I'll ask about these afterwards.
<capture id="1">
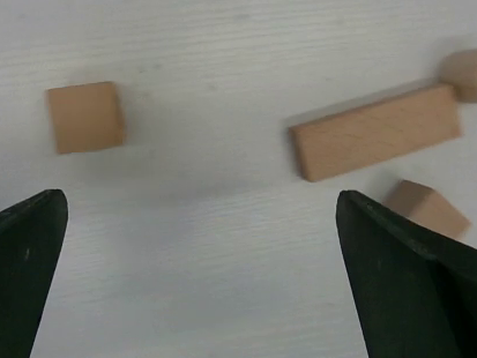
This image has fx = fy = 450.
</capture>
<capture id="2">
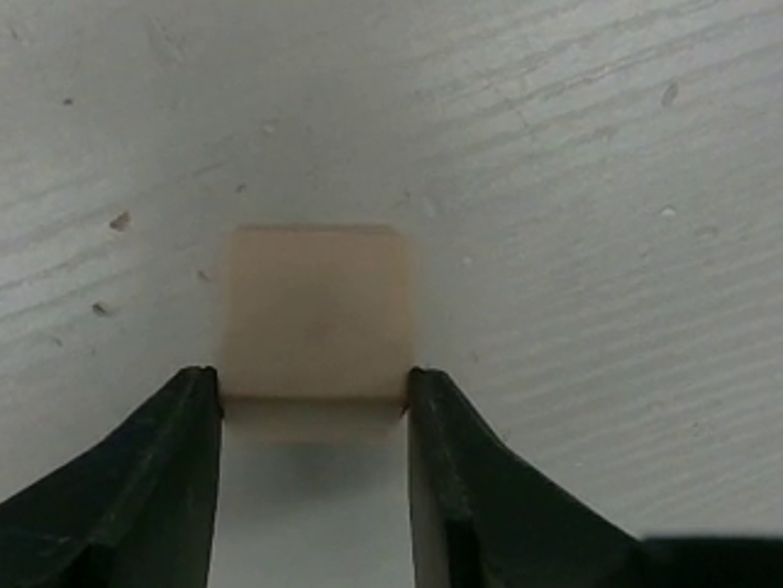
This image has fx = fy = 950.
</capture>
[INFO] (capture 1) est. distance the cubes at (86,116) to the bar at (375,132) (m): 0.156
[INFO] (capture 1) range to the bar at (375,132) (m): 0.253
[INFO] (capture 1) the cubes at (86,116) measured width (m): 0.033
